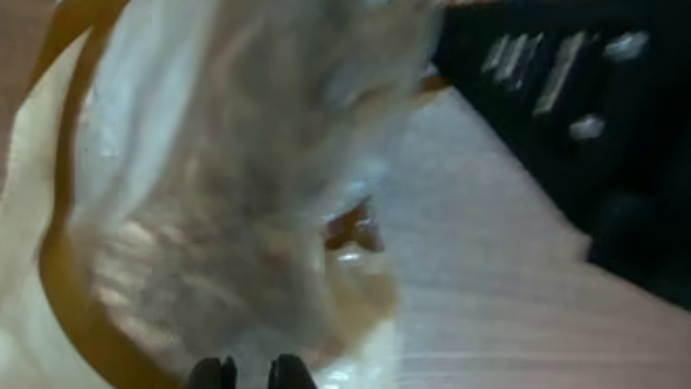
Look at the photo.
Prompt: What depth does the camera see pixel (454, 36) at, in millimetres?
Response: I'd estimate 201 millimetres.

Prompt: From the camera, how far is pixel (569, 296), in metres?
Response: I'd say 0.354 metres.

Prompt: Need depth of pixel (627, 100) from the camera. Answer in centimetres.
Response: I'd say 16.3 centimetres.

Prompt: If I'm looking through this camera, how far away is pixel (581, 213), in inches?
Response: Approximately 6.7 inches.

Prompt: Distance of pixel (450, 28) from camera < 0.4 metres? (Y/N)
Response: Y

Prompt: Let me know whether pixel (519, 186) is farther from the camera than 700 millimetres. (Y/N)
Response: N

